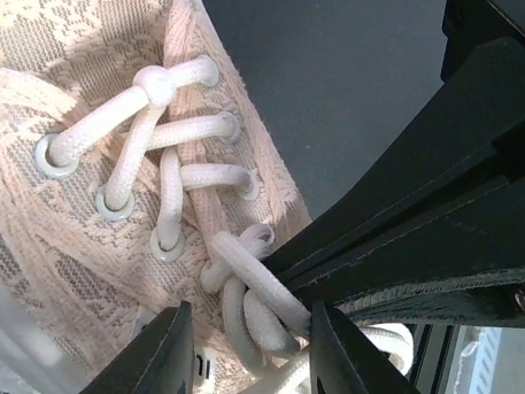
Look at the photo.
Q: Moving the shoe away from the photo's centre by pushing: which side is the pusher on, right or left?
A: right
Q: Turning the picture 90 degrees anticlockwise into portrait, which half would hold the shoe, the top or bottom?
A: bottom
